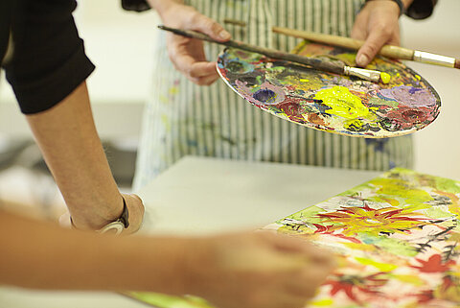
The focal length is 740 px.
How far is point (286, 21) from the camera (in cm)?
124.4
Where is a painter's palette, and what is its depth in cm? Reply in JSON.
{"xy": [333, 92], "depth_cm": 95.7}
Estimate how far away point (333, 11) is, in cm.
124.3
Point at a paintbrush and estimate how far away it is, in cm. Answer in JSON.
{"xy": [290, 58], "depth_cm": 101.9}
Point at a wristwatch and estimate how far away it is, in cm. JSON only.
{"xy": [115, 224], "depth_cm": 90.4}
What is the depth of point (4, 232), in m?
0.62
